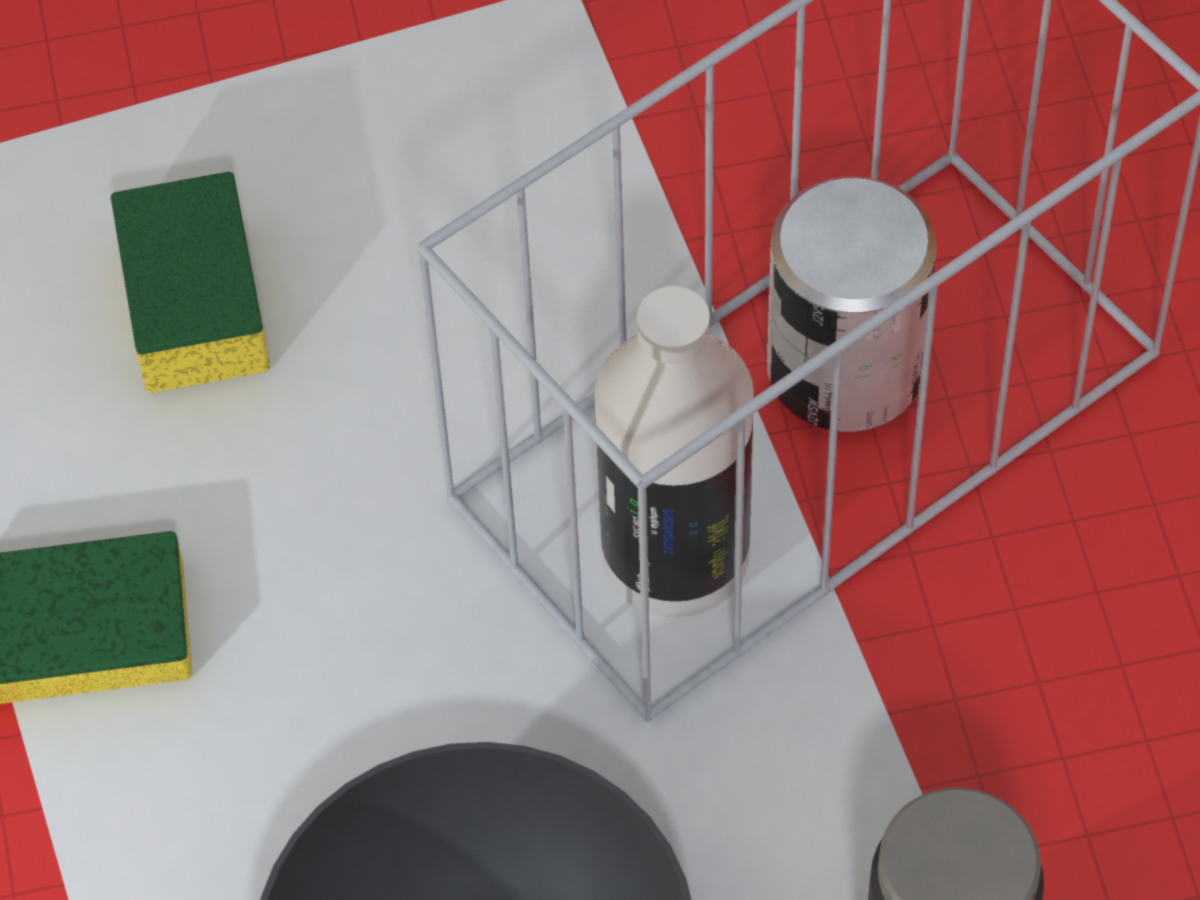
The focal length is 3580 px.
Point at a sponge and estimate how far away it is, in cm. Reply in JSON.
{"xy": [189, 282], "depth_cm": 168.2}
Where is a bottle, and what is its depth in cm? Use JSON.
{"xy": [648, 426], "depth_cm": 150.6}
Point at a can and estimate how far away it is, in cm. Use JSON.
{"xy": [839, 286], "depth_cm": 158.9}
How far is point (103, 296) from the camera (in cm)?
172.8
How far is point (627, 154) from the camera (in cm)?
176.4
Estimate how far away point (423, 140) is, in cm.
177.2
